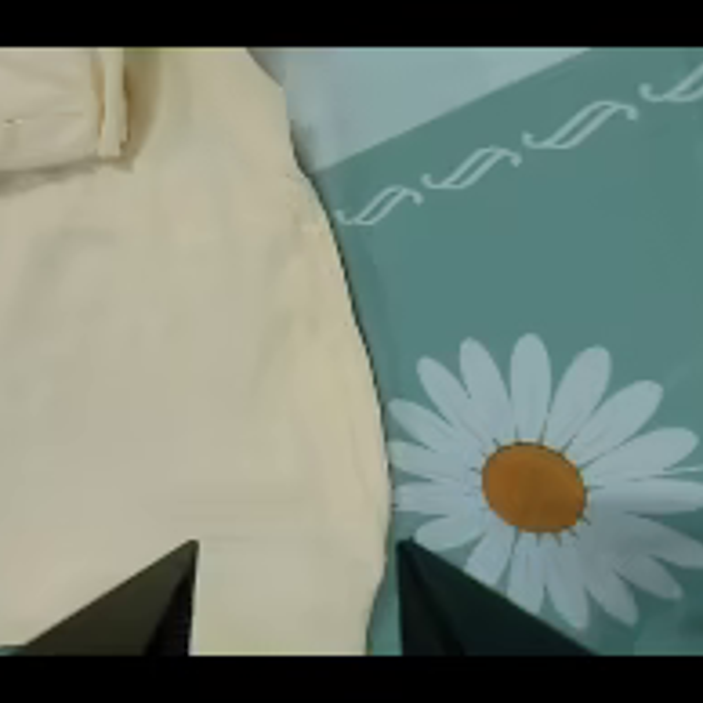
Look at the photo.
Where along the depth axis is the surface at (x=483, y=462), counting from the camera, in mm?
Looks like 319mm.
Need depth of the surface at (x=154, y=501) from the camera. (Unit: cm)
Approximately 39.6cm.
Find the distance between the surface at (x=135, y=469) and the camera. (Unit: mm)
Depth: 397mm.
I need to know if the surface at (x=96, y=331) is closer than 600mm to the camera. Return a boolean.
true
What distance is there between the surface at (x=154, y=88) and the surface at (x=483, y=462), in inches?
It's about 7.5in.
